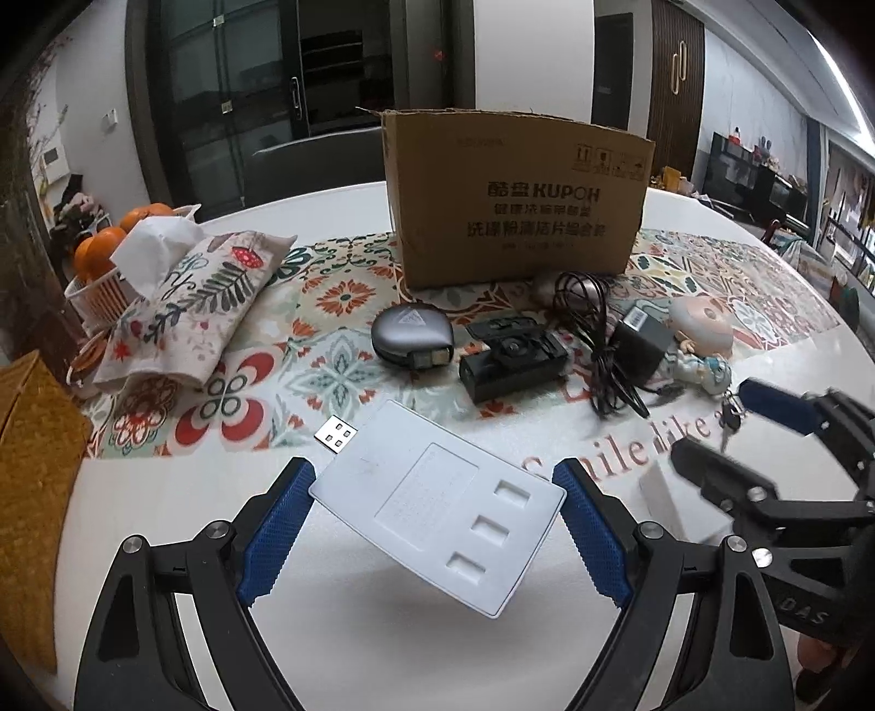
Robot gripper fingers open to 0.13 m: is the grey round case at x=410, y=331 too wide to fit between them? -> No
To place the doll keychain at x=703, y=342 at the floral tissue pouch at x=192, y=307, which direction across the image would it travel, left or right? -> left
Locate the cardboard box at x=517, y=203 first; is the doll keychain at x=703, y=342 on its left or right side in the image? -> right
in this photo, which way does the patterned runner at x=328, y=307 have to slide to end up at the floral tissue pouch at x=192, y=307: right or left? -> left
